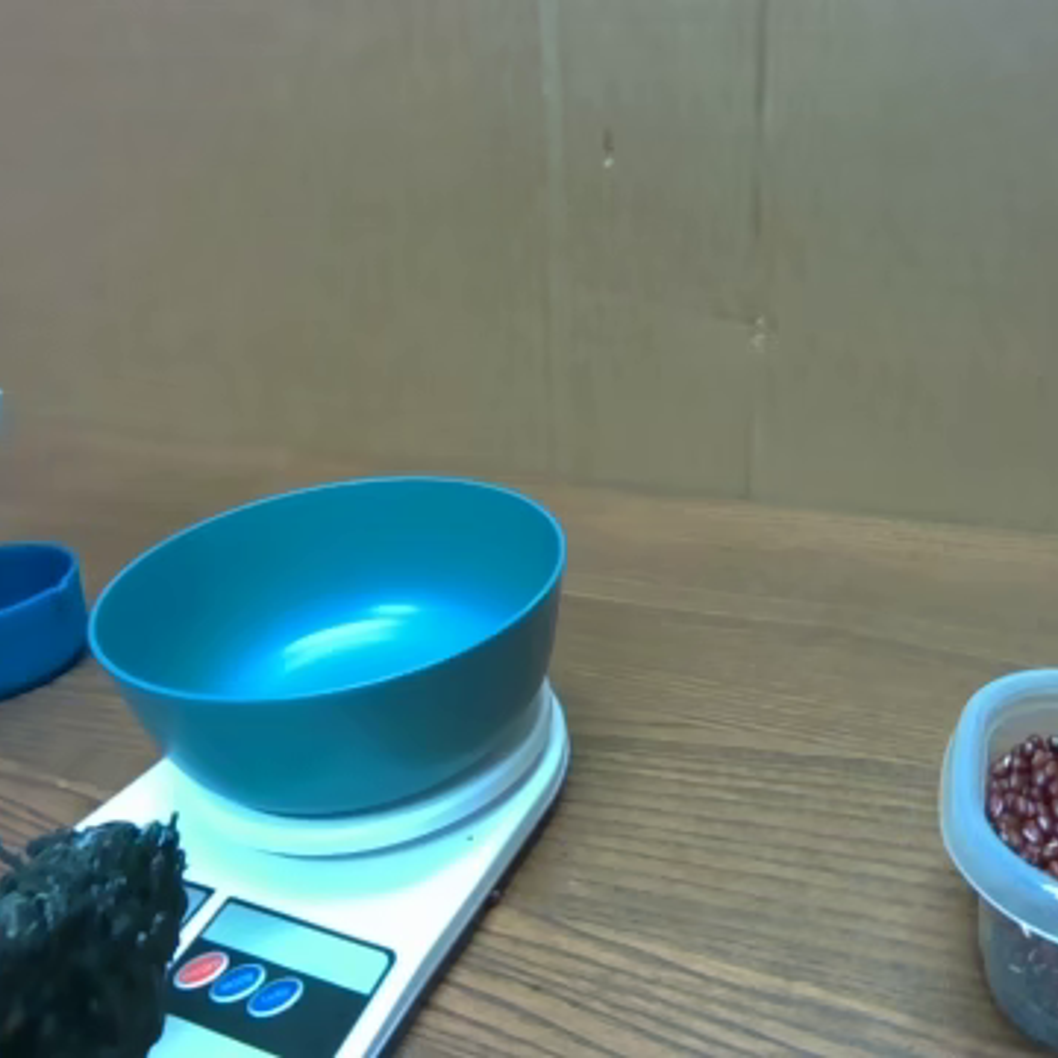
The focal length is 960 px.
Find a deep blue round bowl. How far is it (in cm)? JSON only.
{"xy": [324, 633], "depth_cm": 42.0}
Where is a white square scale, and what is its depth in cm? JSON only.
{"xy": [330, 900], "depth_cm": 31.1}
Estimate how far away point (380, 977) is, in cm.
28.5
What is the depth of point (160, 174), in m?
0.733
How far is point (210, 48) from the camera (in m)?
0.680
